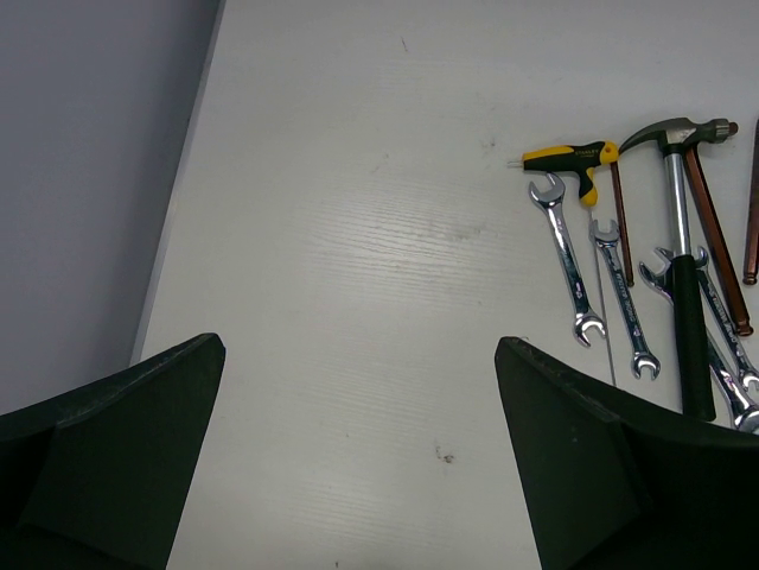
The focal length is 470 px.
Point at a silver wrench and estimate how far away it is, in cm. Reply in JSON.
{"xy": [549, 201], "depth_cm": 39.6}
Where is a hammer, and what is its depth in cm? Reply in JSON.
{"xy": [676, 135], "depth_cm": 37.4}
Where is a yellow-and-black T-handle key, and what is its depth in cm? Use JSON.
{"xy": [557, 159], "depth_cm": 39.2}
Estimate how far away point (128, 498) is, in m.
0.094
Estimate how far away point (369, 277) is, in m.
0.407
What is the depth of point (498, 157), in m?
0.411
